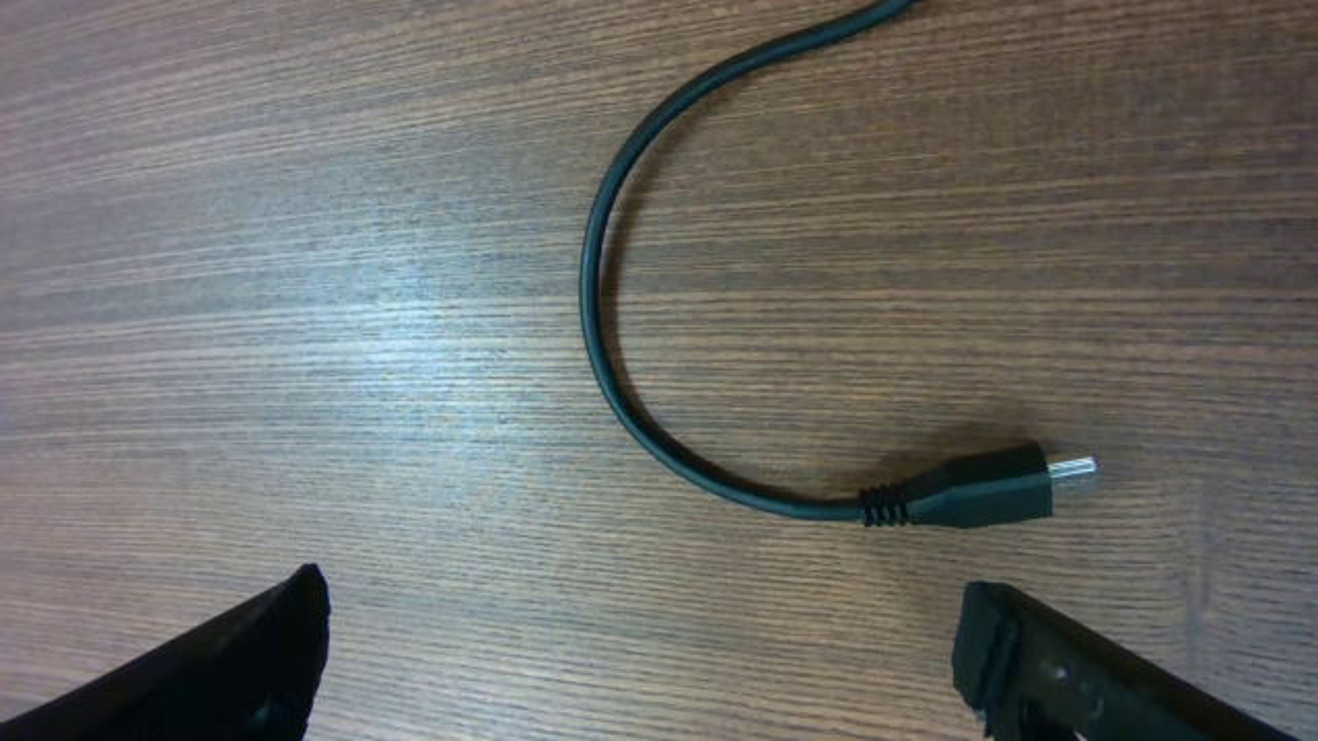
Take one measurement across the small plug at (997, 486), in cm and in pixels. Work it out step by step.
Real size ≈ 5.5 cm
Edge pixels: (864, 512), (1097, 468)
Apparent size = √((1097 - 864)² + (512 - 468)²) = 237 px
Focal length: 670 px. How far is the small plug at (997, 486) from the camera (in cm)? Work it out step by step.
Distance = focal length · real size / apparent size = 670 · 5.5 / 237 = 15.5 cm
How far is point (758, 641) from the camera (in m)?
0.183
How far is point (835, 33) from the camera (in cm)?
17.5
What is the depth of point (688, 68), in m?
0.190
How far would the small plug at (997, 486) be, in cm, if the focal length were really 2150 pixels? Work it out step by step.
Distance = focal length · real size / apparent size = 2150 · 5.5 / 237 = 49.9 cm
